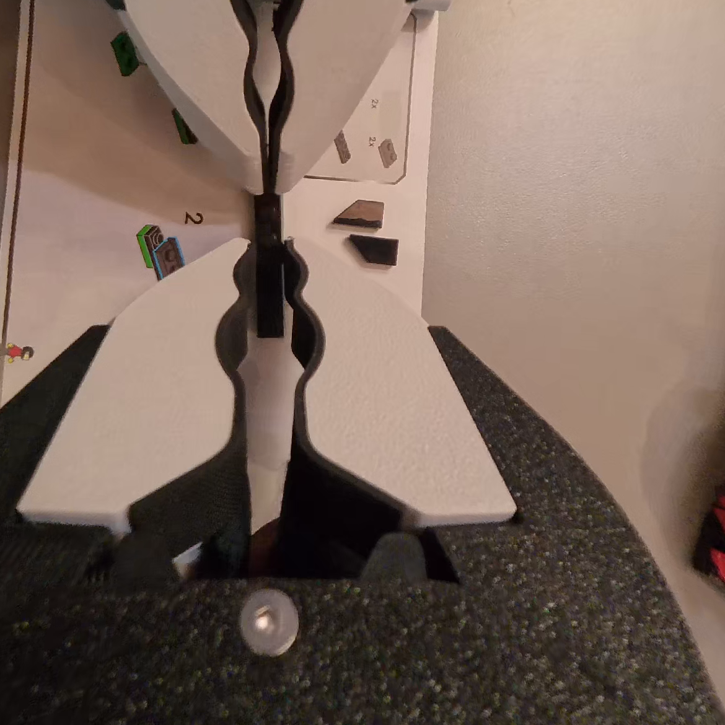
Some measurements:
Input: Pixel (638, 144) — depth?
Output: About 16.5 centimetres.
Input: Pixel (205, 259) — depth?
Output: About 10.8 centimetres.
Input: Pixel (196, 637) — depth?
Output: About 5.2 centimetres.
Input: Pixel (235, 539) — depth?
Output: About 15.1 centimetres.
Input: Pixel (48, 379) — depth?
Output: About 7.7 centimetres.
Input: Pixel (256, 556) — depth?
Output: About 15.4 centimetres.
